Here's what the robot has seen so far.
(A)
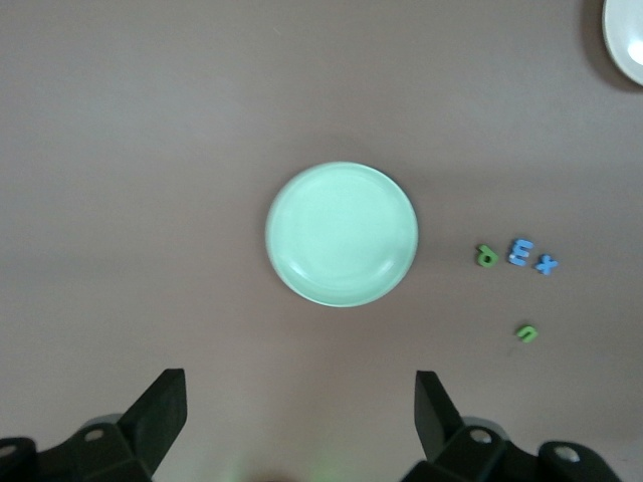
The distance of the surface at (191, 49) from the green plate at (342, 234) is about 30.7 cm.
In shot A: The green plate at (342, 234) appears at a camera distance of 54.4 cm.
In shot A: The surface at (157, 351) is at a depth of 59.3 cm.
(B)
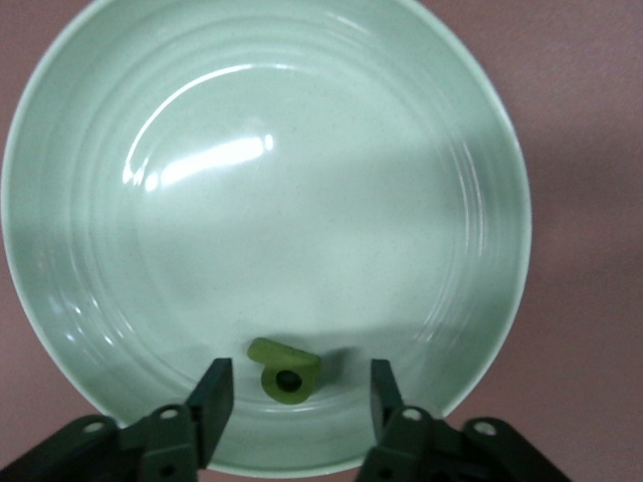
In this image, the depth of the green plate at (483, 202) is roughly 14.4 cm.
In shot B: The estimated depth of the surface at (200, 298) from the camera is 17.1 cm.
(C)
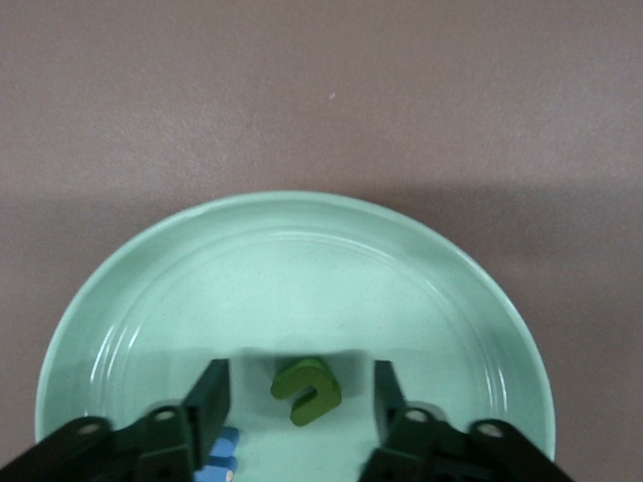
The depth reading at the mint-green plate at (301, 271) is 16.0 cm.
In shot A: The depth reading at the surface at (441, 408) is 12.0 cm.
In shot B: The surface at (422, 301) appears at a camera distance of 16.1 cm.
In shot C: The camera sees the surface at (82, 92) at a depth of 16.0 cm.
